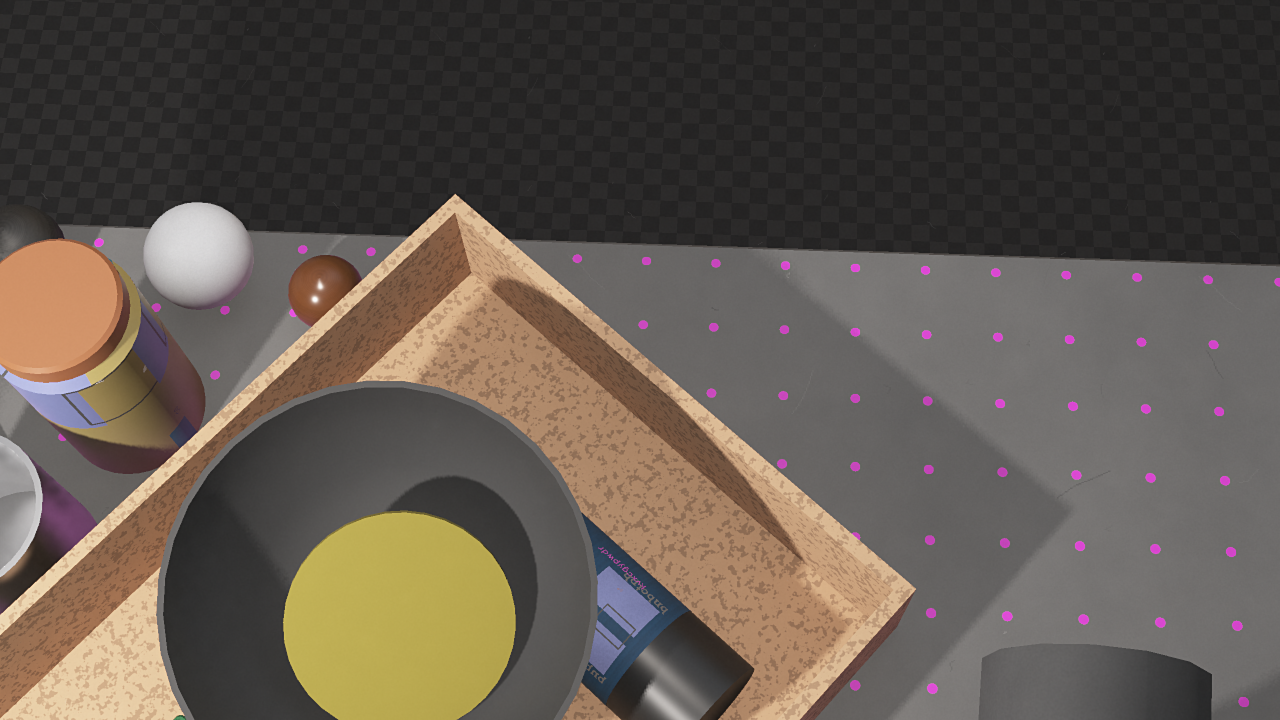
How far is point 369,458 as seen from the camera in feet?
2.622

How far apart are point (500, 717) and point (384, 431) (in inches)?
5.55

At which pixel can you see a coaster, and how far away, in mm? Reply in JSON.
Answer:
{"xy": [399, 619], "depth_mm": 771}

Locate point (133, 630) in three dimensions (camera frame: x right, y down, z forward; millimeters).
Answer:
(-253, 135, 853)

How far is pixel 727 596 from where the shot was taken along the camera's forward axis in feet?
2.796

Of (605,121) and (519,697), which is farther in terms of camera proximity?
(605,121)

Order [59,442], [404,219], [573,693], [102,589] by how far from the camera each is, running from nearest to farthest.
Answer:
[573,693] < [102,589] < [59,442] < [404,219]

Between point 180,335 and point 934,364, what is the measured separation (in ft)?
1.321

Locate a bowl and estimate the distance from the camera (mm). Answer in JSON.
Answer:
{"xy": [337, 483], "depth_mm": 802}

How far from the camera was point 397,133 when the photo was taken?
1.887 metres

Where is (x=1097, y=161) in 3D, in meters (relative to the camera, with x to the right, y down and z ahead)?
(0.497, -0.216, 1.854)

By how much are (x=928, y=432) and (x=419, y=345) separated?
272 mm

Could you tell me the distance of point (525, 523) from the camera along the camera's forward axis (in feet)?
2.594

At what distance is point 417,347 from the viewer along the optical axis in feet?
2.975

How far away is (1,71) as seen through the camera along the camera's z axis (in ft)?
6.327

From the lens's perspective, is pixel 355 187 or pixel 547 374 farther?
pixel 355 187

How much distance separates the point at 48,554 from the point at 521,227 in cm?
107.6

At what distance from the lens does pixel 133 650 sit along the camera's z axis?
2.785ft

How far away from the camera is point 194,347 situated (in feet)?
2.996
